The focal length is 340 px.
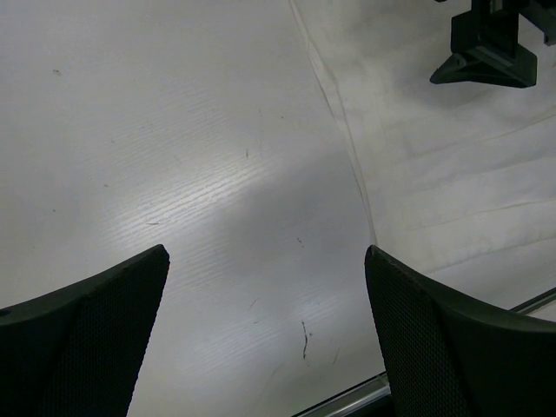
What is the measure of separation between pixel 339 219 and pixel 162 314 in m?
0.20

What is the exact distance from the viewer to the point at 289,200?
1.128ft

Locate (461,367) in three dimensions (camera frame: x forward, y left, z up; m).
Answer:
(0.068, -0.037, -0.032)

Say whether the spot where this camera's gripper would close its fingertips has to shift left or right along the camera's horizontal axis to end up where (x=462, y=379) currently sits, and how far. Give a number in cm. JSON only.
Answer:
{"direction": "right", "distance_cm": 4.3}

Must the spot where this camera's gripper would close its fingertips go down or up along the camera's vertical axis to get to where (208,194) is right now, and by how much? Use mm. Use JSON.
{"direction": "up", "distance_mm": 34}

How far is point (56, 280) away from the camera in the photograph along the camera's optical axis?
32.9 centimetres

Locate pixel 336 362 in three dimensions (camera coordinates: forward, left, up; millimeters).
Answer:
(357, -62, -159)

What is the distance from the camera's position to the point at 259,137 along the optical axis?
0.34 metres

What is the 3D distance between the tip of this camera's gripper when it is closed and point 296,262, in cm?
20.3

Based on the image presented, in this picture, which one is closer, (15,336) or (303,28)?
(15,336)

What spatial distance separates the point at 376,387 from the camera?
362 millimetres

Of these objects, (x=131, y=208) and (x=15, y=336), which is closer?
(x=15, y=336)

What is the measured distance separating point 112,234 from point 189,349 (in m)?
0.14

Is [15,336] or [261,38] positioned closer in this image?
[15,336]

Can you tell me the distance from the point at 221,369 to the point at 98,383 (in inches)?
11.05

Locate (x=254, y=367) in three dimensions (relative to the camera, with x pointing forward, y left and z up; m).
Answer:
(0.350, 0.024, -0.161)

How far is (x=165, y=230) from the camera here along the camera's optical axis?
33.5 centimetres

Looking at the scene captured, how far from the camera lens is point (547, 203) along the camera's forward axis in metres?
0.37

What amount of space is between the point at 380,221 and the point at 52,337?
32.0 cm

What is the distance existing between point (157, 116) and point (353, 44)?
0.680 ft

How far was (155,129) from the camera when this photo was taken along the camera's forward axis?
1.081 ft

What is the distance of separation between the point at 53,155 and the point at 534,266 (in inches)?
20.16

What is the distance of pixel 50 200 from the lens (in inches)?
12.79

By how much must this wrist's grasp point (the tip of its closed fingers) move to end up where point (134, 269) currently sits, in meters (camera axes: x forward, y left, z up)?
(-0.036, 0.042, -0.003)

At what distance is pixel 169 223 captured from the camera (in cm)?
33.5
